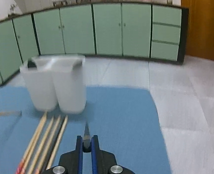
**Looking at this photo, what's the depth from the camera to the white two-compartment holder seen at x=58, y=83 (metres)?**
about 0.32 meters

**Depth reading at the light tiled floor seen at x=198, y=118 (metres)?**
about 1.05 meters

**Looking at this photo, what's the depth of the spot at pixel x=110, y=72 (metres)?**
about 1.71 meters

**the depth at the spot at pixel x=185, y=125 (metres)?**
about 0.99 meters

